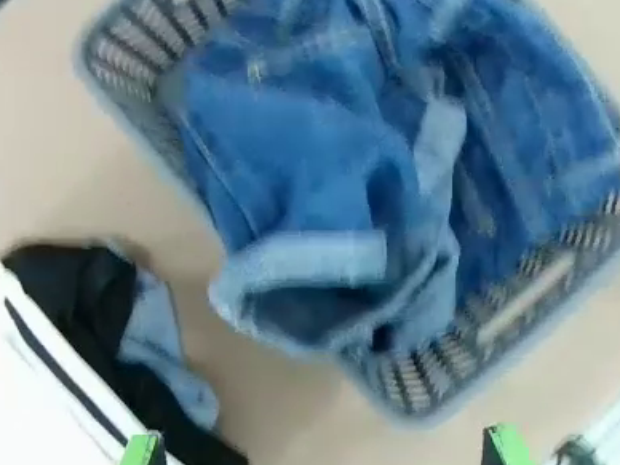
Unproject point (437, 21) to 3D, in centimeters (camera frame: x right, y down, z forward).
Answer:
(7.1, -11.8, 30.4)

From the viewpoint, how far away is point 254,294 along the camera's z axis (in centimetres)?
26.5

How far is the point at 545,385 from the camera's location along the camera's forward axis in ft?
1.42

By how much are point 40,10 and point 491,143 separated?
1.197 feet

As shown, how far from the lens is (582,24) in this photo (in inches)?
16.46

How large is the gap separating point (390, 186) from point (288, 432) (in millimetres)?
250

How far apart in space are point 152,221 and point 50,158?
0.10 meters

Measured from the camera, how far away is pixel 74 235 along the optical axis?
0.43m

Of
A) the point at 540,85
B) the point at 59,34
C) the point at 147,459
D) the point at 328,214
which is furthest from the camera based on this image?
the point at 59,34

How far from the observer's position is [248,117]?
1.007ft

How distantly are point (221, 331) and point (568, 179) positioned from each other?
0.881 ft

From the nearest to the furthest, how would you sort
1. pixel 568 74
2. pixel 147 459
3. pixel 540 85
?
pixel 147 459
pixel 568 74
pixel 540 85

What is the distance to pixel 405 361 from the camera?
38.7 centimetres

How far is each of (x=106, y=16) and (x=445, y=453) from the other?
1.310 feet

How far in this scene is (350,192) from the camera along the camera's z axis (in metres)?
0.24

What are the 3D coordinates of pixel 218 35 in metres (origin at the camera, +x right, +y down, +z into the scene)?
(-0.063, -0.136, 0.380)

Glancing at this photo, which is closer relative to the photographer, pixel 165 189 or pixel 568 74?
pixel 568 74

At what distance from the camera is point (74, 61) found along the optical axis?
294mm

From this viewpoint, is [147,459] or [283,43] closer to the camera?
[147,459]

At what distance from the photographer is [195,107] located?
12.79 inches

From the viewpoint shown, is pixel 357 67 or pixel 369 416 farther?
pixel 369 416

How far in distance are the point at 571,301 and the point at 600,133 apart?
96 mm

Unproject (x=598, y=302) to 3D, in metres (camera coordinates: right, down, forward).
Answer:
(0.235, 0.055, 0.429)
